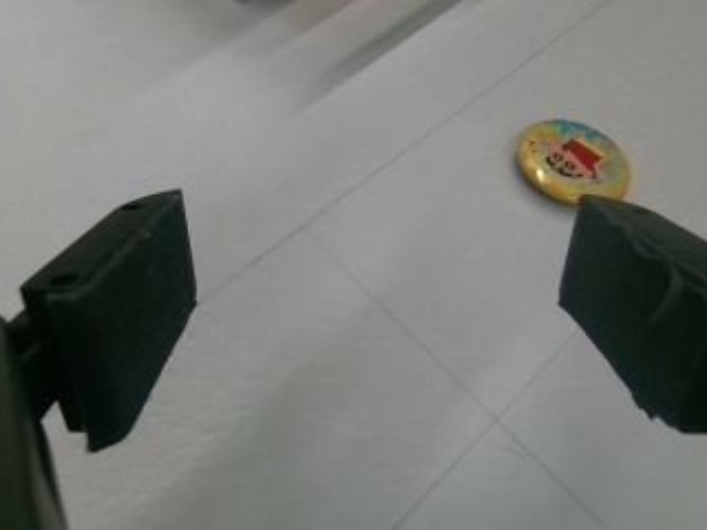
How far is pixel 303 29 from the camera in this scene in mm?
231

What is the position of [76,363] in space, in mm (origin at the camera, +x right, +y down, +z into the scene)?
(-40, 14, 69)

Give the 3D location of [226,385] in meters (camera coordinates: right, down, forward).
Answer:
(-0.040, 0.038, 0.150)

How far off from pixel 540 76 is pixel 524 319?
0.119m

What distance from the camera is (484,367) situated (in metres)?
0.153

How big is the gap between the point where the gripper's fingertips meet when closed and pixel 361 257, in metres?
0.064

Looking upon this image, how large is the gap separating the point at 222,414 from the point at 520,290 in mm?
106

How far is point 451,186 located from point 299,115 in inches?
2.84

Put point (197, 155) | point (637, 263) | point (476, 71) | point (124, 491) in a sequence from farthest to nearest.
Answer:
point (476, 71) → point (197, 155) → point (124, 491) → point (637, 263)

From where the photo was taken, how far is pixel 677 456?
0.141 meters

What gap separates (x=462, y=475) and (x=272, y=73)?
0.181 metres

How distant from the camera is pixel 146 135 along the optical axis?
20.0 cm

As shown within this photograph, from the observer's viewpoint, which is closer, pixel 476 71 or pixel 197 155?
pixel 197 155

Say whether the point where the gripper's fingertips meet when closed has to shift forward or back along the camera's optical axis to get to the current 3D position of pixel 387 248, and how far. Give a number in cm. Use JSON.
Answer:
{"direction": "forward", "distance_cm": 6.6}

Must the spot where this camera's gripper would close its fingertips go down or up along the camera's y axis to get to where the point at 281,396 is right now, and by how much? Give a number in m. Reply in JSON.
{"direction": "down", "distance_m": 0.045}

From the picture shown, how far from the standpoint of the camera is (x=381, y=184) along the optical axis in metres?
0.188

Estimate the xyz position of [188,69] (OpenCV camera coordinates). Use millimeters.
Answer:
(-76, -90, 219)

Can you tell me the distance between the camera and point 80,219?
17.9cm

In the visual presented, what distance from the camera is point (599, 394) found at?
149 millimetres

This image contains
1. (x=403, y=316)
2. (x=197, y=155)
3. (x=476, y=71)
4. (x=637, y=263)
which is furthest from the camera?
(x=476, y=71)

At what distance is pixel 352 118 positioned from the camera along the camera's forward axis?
0.669ft

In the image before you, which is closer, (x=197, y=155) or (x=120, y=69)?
(x=197, y=155)

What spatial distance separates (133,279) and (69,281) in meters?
0.010

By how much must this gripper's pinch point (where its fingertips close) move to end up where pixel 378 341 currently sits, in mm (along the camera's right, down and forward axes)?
(5, 29, 50)

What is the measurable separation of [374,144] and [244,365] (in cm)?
10.2

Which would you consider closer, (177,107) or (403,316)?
(403,316)

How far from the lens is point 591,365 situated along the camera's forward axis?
0.505 feet
